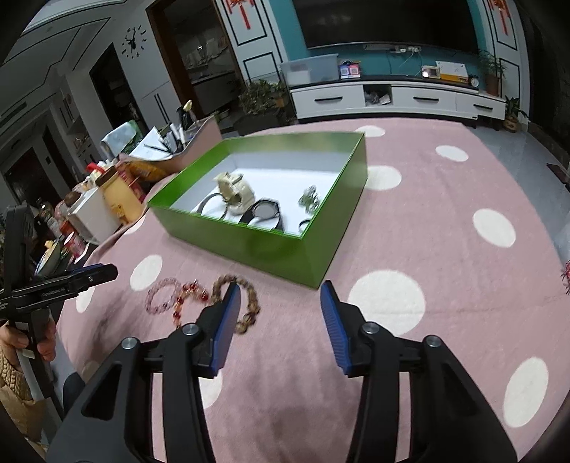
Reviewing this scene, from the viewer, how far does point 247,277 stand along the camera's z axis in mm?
239

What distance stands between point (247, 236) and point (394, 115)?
1.887m

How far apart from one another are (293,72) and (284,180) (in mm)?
1641

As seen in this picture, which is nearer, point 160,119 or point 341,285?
point 341,285

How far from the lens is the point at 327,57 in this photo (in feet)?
4.196

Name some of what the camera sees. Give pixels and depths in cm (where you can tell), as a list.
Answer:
- green box (270, 245): 18.4 cm
- black watch (265, 213): 28.9 cm
- pink bead bracelet (160, 295)
- cream watch (234, 190): 30.9 cm
- brown bead bracelet (246, 295)
- TV cabinet (392, 99): 139.0 cm

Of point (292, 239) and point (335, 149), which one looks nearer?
point (292, 239)

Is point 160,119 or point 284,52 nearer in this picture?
point 284,52

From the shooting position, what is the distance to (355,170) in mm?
243

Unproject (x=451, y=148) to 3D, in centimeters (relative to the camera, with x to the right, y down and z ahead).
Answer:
(33.9, -16.6, 31.7)

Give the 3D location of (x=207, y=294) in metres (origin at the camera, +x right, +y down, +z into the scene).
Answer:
(-0.084, 0.071, 0.231)

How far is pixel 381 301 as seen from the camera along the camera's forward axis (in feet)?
0.579

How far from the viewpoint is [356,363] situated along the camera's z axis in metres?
0.062

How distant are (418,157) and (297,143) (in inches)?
8.59

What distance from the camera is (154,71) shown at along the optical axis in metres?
1.828

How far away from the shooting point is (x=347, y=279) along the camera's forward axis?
0.668 feet

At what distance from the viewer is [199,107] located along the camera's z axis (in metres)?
2.440

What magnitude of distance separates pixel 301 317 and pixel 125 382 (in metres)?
0.164
